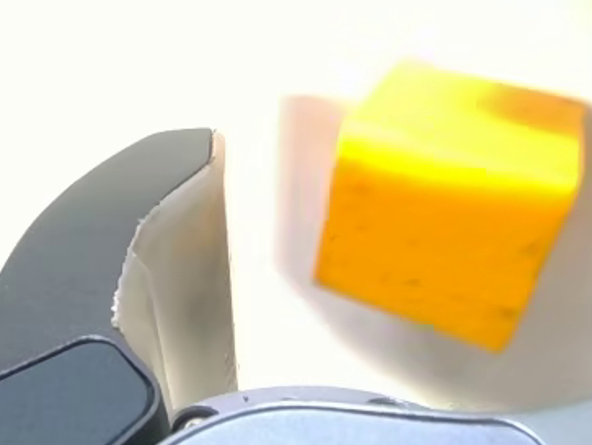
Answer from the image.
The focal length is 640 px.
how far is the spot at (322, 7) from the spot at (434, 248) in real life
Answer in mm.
Around 64mm.
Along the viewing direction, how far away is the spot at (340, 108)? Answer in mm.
Around 155mm.
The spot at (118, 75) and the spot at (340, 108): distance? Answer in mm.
Around 68mm.
